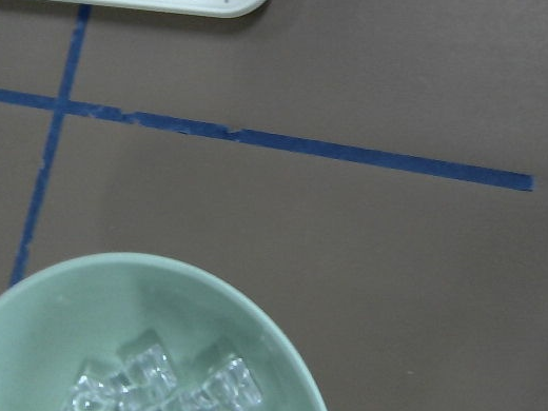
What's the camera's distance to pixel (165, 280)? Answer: 19.8 centimetres.
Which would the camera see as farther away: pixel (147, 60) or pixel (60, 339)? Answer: Pixel (147, 60).
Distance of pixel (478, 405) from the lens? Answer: 28.0 centimetres.
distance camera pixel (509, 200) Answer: 28.7 centimetres.
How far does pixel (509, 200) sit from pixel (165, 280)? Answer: 20.8 centimetres.
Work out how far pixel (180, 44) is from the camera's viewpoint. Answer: 34.4 centimetres.
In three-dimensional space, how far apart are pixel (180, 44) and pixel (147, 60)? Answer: 2.7 centimetres.
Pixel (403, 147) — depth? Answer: 30.4 centimetres.
